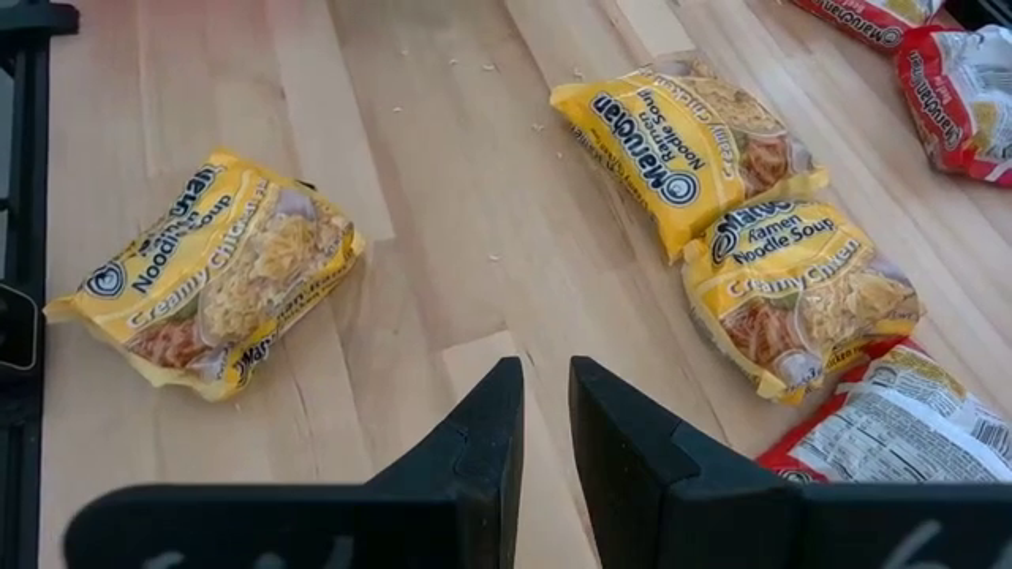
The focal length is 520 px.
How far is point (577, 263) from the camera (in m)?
0.319
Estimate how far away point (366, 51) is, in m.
0.386
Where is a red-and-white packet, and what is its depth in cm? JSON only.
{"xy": [902, 429], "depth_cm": 24.6}
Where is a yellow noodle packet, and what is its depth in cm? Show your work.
Pixel: (212, 283)
Opposite edges: (130, 363), (296, 180)
Apparent span = sqrt((296 - 130)^2 + (363 - 180)^2) = 247 px
Actual span: about 12.4 cm
Distance = focal length * actual span / apparent span = 520 * 12.4 / 247 = 26.1 cm
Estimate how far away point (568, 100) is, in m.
0.350
